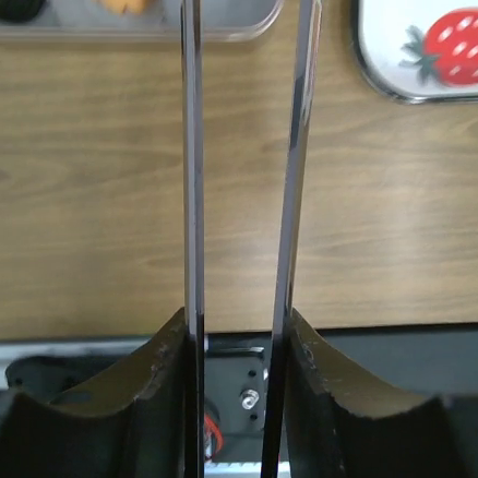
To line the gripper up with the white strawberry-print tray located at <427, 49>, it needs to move 4.5 in to the right.
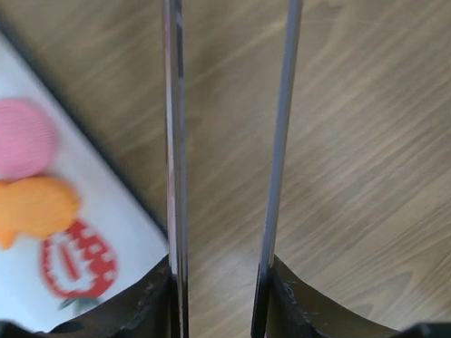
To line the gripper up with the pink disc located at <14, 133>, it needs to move 4.5 in to the left.
